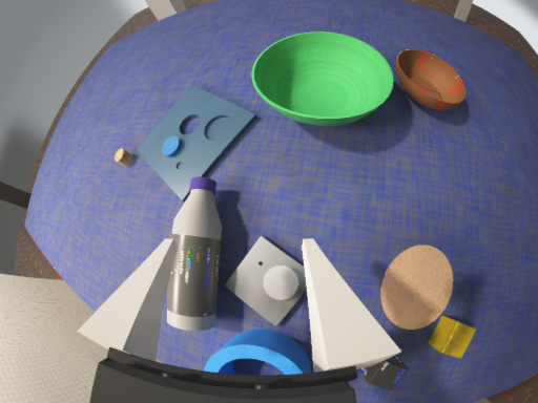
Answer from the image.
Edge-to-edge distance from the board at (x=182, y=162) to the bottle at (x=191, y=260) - 1.4 cm
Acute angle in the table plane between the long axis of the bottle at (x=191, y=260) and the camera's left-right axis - 86°
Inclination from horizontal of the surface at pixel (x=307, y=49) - 61°
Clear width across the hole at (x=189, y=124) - 3.7 cm
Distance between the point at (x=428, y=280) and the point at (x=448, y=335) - 6.8 cm
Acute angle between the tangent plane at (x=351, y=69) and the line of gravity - 43°
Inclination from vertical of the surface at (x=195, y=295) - 50°
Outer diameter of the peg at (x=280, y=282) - 3.4 cm
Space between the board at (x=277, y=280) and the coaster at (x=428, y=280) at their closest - 7.2 cm
